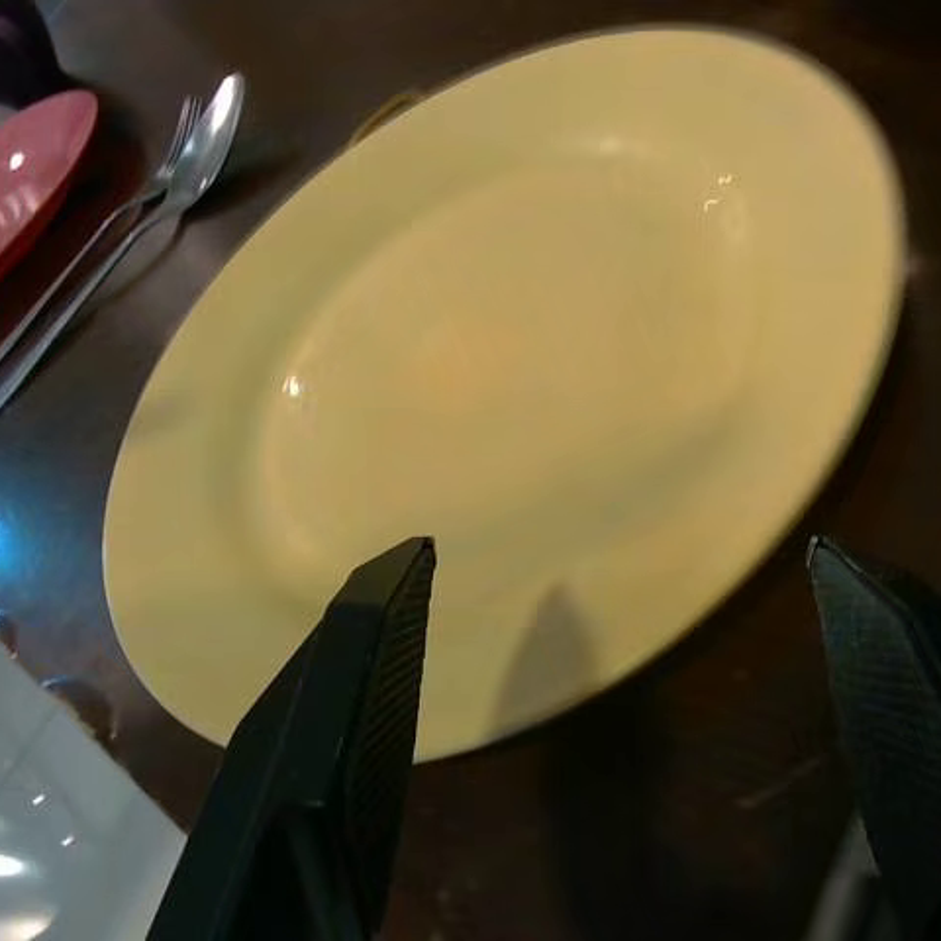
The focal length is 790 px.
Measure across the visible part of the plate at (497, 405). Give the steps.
Actual size ≈ 19.1 cm
Edges: (164, 706), (845, 91)
Apparent size = √((845 - 164)² + (706 - 91)²) = 918 px
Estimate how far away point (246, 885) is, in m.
0.060
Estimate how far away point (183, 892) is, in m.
0.059
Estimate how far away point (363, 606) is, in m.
0.086
